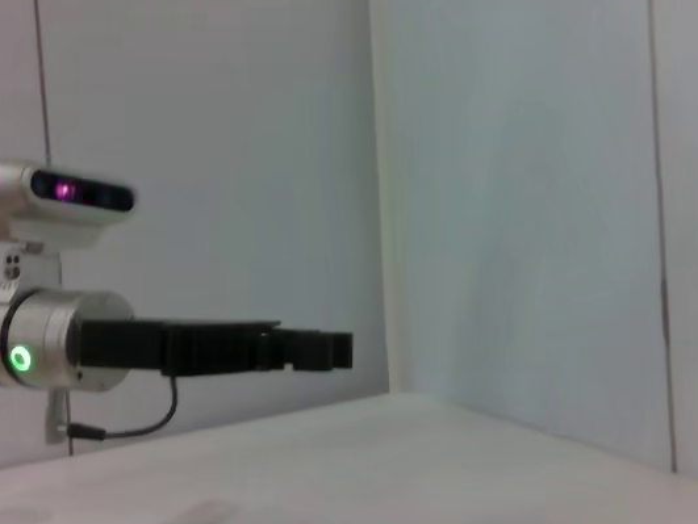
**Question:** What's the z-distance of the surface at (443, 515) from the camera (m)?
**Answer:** About 0.594 m.

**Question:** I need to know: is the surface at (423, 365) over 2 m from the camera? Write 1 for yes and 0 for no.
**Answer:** 0

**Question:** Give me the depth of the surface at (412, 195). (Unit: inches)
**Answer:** 36.0 in or so.

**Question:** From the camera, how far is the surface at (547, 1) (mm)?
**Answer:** Roughly 693 mm.

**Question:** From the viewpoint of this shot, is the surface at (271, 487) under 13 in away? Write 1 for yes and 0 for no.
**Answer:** 0

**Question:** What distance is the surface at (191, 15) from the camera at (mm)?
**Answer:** It's 825 mm away.

